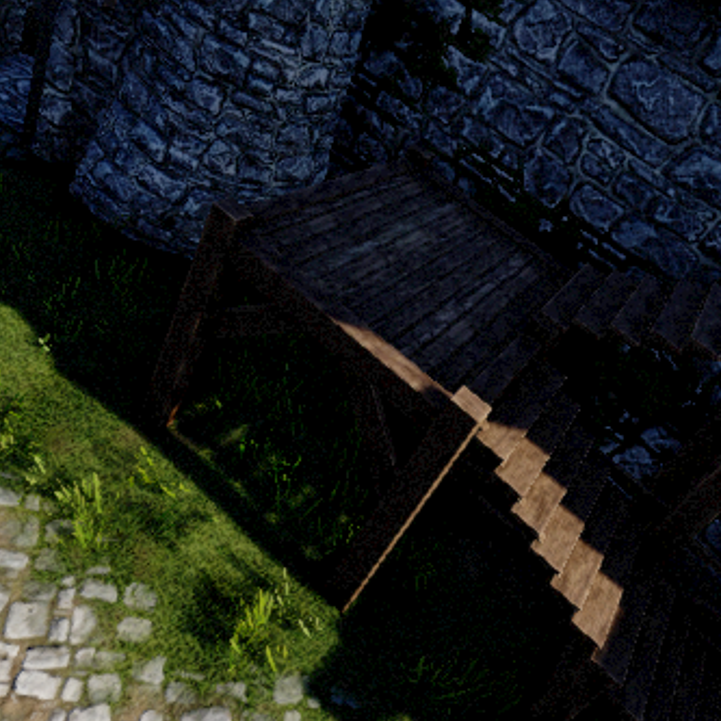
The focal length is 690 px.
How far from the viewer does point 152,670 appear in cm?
713

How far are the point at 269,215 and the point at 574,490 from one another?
14.1 ft

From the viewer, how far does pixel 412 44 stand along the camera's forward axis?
10.5 meters

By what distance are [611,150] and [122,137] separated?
7.48 meters

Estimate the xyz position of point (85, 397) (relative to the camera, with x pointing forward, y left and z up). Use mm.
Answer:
(8768, 3274, -357)

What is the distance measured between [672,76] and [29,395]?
360 inches

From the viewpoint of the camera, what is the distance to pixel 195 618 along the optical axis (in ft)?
24.8

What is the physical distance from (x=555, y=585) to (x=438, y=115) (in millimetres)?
7306

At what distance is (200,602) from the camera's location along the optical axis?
7693 millimetres

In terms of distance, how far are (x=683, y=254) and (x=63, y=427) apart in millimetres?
8416

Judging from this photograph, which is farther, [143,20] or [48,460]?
[143,20]

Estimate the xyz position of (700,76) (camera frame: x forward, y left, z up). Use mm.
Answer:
(8464, -4544, 3783)

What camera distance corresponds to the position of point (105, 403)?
28.7ft

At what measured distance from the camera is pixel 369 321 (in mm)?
6746

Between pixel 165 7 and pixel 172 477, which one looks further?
pixel 165 7

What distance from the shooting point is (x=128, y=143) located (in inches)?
416

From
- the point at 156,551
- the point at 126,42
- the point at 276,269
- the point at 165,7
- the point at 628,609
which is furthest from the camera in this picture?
the point at 126,42

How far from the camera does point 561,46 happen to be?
9263 millimetres

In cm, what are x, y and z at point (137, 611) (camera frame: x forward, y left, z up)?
(742, 213, -235)

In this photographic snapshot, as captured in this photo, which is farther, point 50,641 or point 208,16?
point 208,16

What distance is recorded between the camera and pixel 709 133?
8.70 meters

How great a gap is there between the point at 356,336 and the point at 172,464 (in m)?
3.24

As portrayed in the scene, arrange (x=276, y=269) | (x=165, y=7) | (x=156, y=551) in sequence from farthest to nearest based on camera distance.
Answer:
(x=165, y=7) → (x=156, y=551) → (x=276, y=269)
